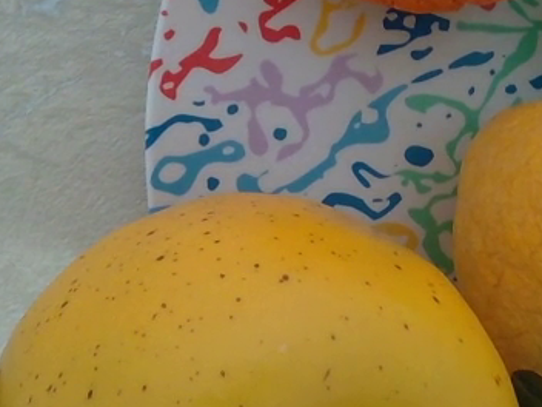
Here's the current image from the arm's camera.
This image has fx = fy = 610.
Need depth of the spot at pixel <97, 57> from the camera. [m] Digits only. 0.138
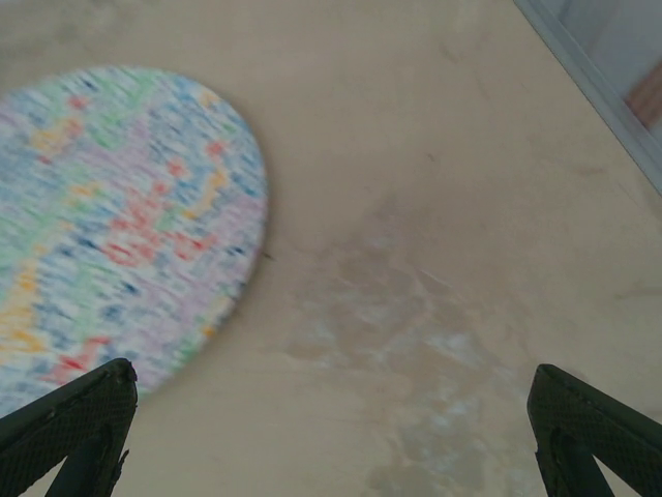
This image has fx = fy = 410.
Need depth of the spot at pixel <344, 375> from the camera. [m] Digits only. 0.213
